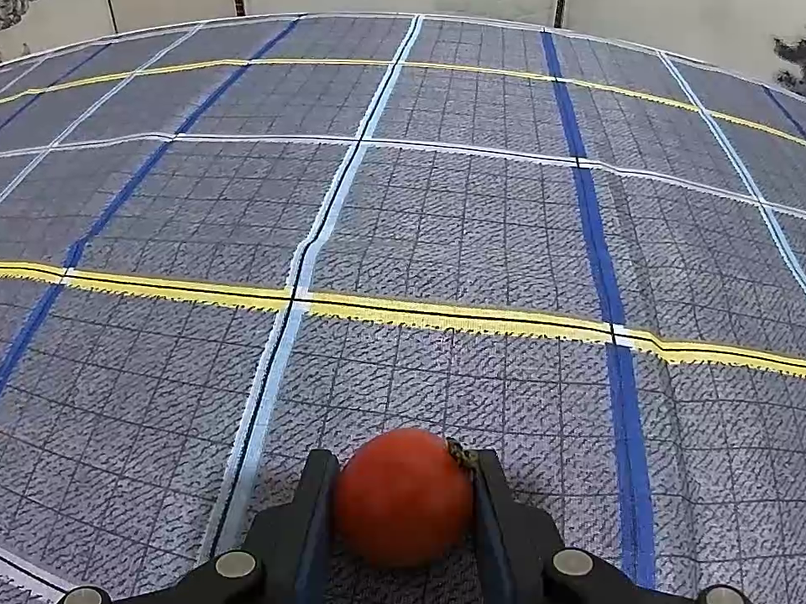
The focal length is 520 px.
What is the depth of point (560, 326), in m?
0.16
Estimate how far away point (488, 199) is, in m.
0.20
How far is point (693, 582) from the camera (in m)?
0.10
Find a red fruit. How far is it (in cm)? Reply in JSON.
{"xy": [401, 492], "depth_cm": 9.8}
